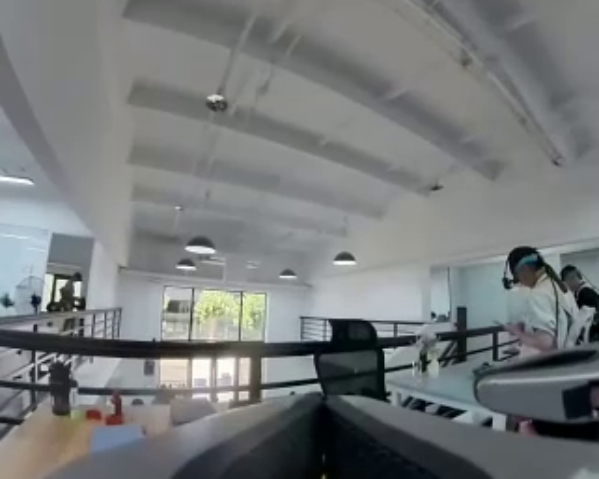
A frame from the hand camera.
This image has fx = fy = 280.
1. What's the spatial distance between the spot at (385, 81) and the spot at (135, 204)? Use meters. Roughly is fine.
5.6
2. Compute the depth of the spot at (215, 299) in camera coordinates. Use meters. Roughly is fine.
6.3
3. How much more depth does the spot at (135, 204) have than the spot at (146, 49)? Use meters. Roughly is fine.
3.3
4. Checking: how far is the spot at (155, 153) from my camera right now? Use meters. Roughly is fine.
4.7
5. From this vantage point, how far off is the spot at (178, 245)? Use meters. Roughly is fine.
6.6
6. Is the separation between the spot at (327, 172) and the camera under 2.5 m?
no
